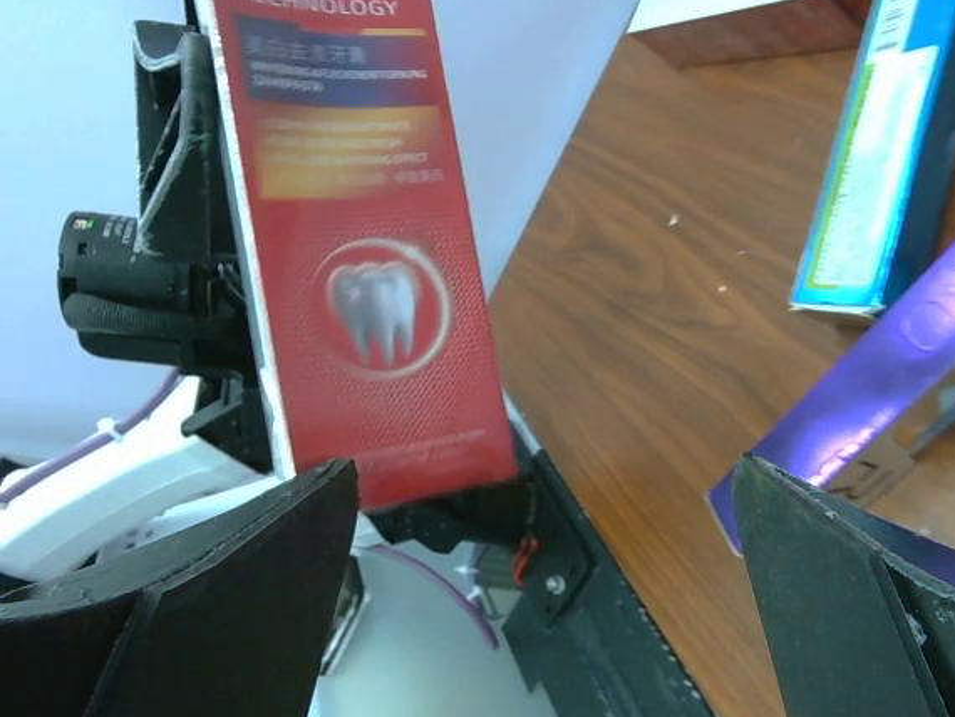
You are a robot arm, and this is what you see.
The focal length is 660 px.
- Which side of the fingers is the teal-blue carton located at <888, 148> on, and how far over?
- 16.6 cm to the right
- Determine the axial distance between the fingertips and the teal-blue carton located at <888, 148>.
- 21.3 cm
